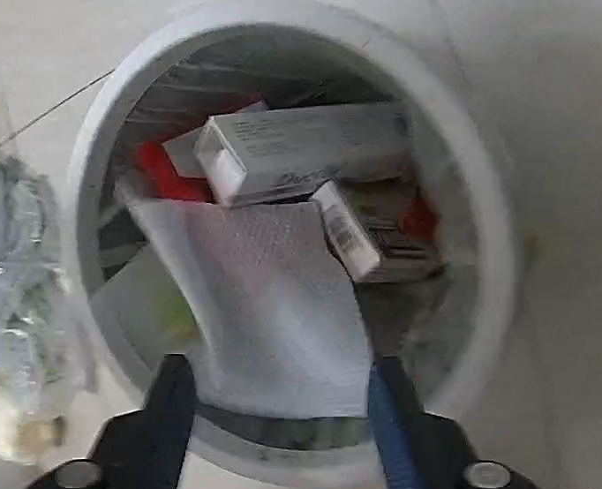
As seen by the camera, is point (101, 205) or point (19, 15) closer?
point (101, 205)

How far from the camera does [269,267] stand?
0.28m

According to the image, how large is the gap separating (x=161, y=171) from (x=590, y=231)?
0.33m

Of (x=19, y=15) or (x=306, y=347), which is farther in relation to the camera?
(x=19, y=15)

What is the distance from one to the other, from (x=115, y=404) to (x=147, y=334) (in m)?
0.45

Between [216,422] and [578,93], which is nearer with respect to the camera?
[216,422]

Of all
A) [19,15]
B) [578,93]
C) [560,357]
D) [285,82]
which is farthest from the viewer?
[19,15]

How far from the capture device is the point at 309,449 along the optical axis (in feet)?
0.89

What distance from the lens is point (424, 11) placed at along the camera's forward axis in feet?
1.36

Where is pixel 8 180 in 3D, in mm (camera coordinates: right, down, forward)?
(-389, -84, 653)

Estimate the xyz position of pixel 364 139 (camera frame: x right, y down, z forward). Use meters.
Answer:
(0.038, -0.062, 0.322)

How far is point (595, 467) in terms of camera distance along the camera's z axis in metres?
0.44

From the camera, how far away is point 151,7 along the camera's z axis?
1.722 ft

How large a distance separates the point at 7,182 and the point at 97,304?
458 millimetres

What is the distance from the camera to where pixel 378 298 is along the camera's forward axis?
1.011 feet

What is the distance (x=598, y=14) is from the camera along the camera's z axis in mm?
356

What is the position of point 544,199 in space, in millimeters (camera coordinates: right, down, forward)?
(198, -35, 413)

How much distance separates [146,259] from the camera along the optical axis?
1.051 ft

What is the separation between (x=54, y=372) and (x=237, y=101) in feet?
1.67

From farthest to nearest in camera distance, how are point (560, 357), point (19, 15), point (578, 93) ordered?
point (19, 15) > point (560, 357) > point (578, 93)

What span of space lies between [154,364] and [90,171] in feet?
0.38

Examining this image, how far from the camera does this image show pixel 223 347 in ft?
0.94

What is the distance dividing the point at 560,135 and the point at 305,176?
0.764ft
